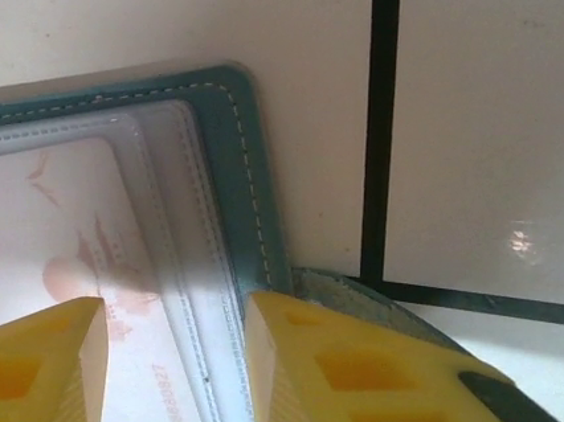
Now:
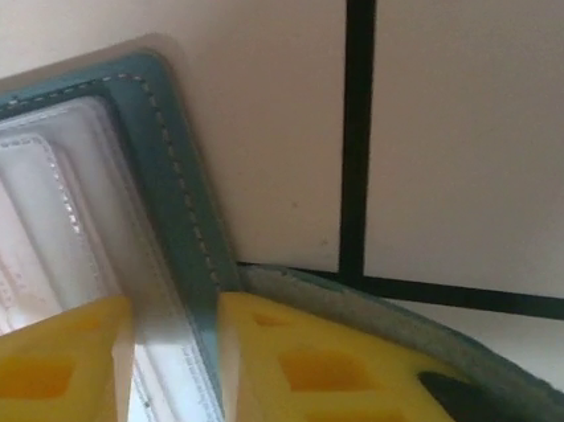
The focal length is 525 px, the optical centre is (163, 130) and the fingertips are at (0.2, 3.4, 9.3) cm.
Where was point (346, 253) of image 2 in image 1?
[366, 260]
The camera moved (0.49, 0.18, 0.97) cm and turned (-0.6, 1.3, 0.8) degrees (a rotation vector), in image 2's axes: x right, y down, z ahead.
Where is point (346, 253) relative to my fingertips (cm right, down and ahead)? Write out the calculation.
Same point in image 1: (366, 260)
Lens distortion: small
Without the rotation = (366, 260) rotated by (0.6, -1.3, -0.8) degrees = (354, 250)
Parallax in x = 354 − 346 = 8 px, too small to triangulate
Depth ≈ 8.5 cm
Right of the camera = (x − centre x) × depth ÷ focal length = (346 − 163) × 8.5 ÷ 525 = 3.0 cm
Down from the camera = (y − centre y) × depth ÷ focal length = (253 − 130) × 8.5 ÷ 525 = 2.0 cm
From the fingertips = (right, down, depth) − fingertips = (3.0, 2.0, 8.5) − (0.2, 3.4, 9.3) = (2.8, -1.4, -0.8) cm
Would closing now pinch that exact spot? maybe
